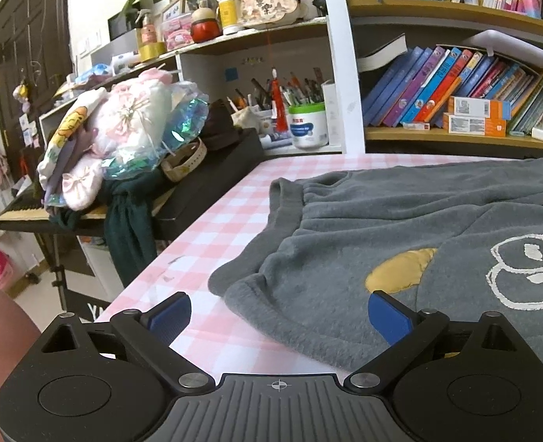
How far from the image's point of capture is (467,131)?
50.2cm

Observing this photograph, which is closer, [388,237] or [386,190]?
[388,237]

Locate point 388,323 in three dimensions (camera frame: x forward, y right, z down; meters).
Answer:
(0.113, 0.050, 0.044)

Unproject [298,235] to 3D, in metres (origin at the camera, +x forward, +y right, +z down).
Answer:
(0.269, 0.025, 0.013)

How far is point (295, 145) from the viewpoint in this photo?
682 millimetres

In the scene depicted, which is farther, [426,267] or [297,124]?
[297,124]

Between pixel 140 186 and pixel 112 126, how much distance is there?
0.137m

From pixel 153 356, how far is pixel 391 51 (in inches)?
25.26

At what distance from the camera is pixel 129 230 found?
1.341 feet

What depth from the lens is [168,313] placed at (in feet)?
0.369

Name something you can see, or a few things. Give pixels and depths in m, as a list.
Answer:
- grey fleece garment [378,228]: 0.261 m

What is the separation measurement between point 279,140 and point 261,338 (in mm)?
595

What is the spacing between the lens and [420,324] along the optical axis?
0.082m

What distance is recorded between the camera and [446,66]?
1.648ft

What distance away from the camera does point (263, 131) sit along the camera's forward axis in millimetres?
759

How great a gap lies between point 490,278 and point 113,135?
0.546 m

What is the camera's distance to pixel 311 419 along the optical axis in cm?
4.8

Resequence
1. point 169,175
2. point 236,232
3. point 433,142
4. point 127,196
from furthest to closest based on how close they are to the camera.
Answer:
1. point 433,142
2. point 169,175
3. point 127,196
4. point 236,232
